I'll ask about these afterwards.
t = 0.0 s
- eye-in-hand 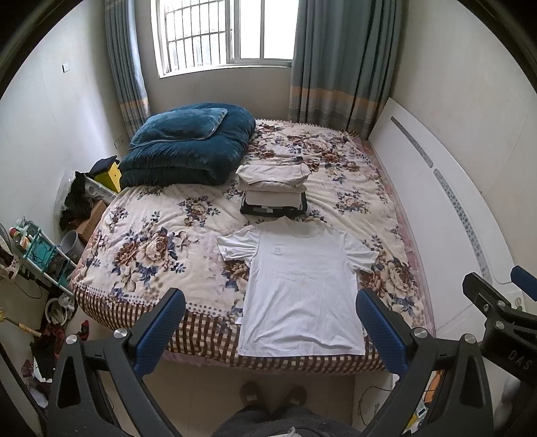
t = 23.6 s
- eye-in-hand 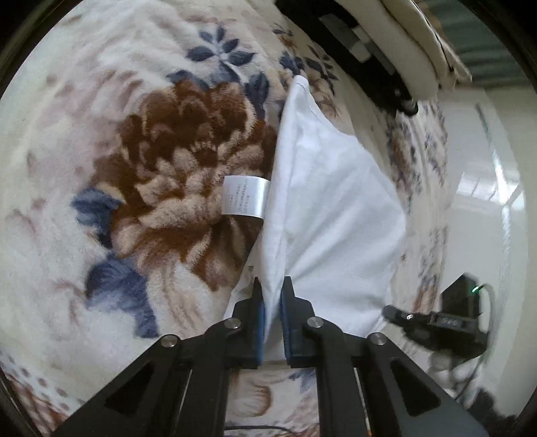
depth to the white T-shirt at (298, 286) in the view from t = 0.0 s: 82.0 centimeters.
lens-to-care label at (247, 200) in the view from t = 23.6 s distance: 12.3 centimeters.
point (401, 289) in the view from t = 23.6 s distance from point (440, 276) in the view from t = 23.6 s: 42.9 centimeters.
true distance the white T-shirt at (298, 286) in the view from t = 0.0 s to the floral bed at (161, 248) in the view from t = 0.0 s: 66.6 centimeters.
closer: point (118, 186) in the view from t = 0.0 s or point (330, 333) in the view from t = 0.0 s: Point (330, 333) in the view from t = 0.0 s.
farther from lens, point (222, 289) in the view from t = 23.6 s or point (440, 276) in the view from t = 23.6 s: Point (440, 276) in the view from t = 23.6 s.
